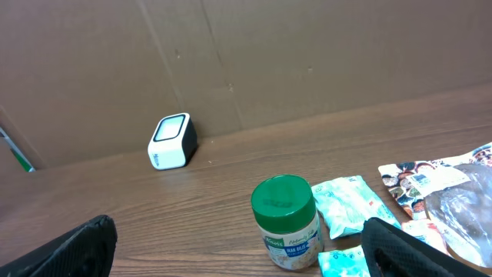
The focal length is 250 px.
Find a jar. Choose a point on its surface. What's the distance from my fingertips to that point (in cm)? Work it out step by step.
Where the fingertips would meet: pixel (243, 229), depth ≈ 9.5 cm
Jar: pixel (286, 224), depth ≈ 24.0 cm
Ahead = object depth - fingertip depth = 24.0 - 9.5 = 14.5 cm
Right of the fingertips ≈ 4.1 cm
Down from the fingertips ≈ 4.9 cm
Distance = sqrt(ahead^2 + right^2 + down^2) = sqrt(14.5^2 + 4.1^2 + 4.9^2) = 15.8 cm
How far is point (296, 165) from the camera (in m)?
0.448
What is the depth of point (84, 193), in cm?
59.7
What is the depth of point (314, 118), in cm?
59.3
